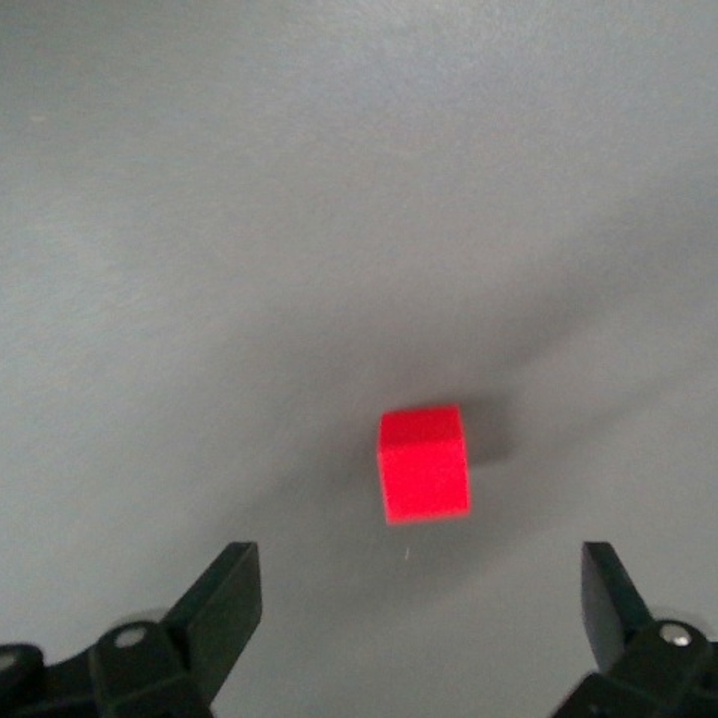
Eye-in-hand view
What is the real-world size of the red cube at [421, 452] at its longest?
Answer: It's about 1.9 inches long.
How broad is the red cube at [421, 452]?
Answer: Maybe 1.3 inches.
